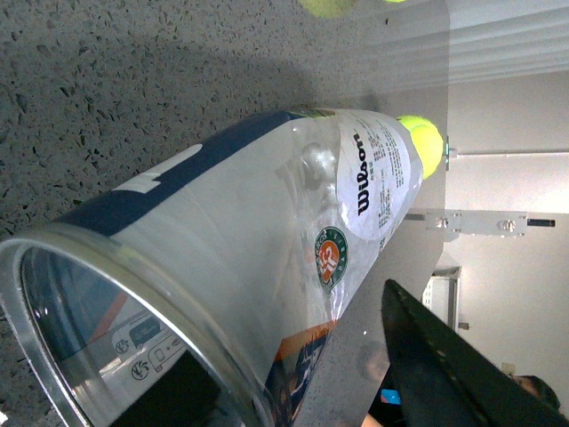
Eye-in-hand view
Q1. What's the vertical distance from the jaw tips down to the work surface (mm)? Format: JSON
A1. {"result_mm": 65}

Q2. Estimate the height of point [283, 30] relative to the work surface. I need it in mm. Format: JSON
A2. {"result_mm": 0}

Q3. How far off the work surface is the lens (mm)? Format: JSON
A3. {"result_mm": 105}

